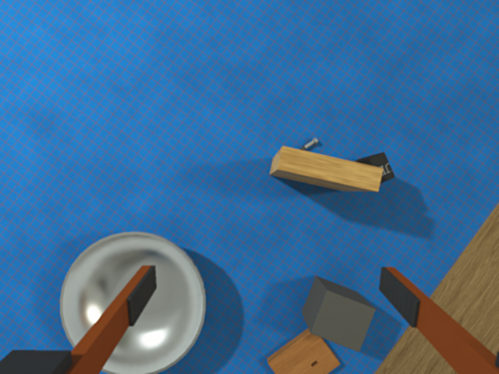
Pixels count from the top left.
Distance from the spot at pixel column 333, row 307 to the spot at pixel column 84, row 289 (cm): 28cm
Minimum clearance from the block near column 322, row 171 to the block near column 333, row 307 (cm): 11cm
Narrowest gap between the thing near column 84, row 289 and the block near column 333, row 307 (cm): 12cm
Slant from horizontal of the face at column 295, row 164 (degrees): 0 degrees
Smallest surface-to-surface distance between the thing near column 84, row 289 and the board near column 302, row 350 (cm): 10cm
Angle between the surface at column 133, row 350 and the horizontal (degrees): 50 degrees
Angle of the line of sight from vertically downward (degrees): 1 degree
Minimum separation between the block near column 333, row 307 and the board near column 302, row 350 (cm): 1cm
